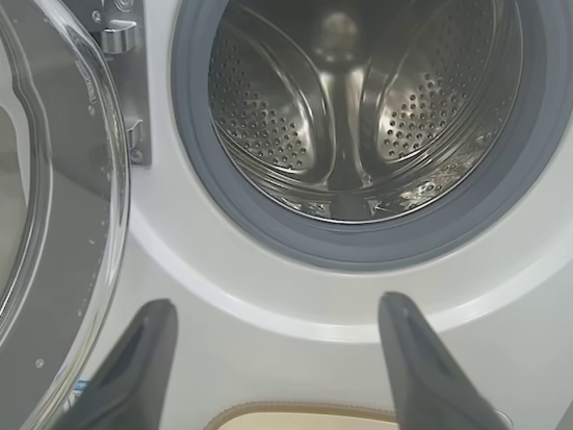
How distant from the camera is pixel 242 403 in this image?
556 mm

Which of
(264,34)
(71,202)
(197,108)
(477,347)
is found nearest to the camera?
(71,202)

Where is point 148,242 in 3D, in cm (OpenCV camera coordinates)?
(-12.4, 2.4, 46.0)

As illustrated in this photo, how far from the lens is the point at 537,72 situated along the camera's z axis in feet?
1.334

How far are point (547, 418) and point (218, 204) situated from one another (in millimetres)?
447

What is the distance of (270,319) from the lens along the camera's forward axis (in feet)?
1.673

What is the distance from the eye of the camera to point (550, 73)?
0.397m

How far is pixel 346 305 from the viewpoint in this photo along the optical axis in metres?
0.513

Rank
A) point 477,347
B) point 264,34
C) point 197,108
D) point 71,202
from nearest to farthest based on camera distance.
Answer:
point 71,202 < point 197,108 < point 477,347 < point 264,34

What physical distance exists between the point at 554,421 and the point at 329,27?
0.565 metres

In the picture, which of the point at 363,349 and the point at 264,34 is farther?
the point at 264,34

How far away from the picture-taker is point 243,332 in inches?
19.88

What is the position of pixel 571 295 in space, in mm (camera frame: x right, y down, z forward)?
(272, 77, 485)

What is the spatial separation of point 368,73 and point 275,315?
39.1 centimetres

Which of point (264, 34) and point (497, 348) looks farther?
point (264, 34)

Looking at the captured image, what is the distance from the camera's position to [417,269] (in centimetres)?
49.6

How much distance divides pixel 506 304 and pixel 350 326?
15.2cm

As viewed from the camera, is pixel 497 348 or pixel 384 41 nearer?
pixel 497 348

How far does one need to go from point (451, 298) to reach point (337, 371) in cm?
13.9

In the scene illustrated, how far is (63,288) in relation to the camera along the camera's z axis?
0.301 m

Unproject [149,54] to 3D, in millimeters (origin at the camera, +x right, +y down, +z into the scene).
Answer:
(-104, -122, 389)

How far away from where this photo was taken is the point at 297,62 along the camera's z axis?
2.368 ft
